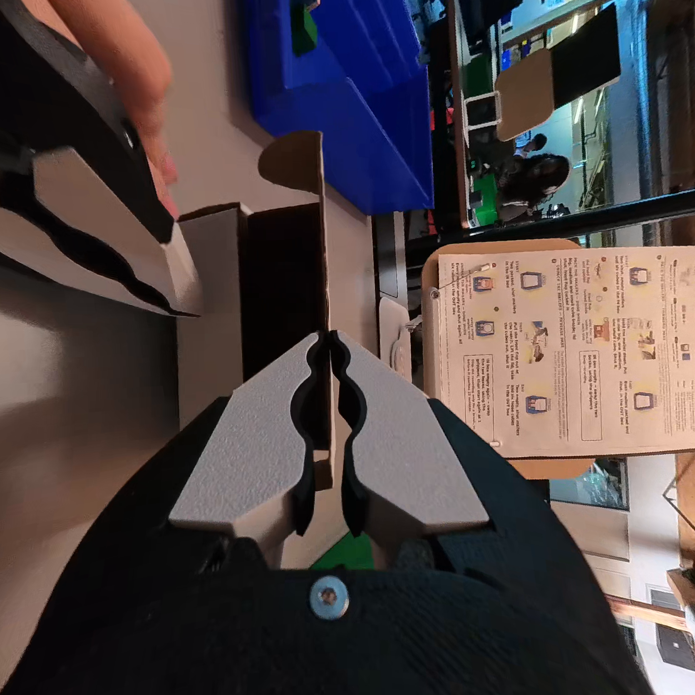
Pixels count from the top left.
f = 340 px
lens-to-board seen at [577, 345] distance (meters): 0.494
depth order the blue bin seen at [361, 116] vs the pale tabletop seen at [37, 397] - farther: blue bin
depth reading for point [50, 14] (meters): 0.092
real distance point [50, 14] to the board seen at [577, 345] (meters): 0.576
point [140, 544] distance from viewpoint (meters): 0.056
